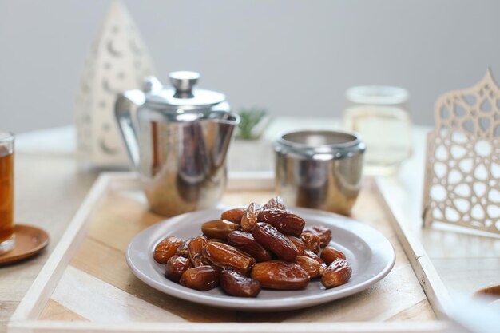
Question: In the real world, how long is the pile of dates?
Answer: 14.2 centimeters

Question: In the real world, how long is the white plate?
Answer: 20.8 centimeters

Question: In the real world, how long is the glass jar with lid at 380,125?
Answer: 9.7 centimeters

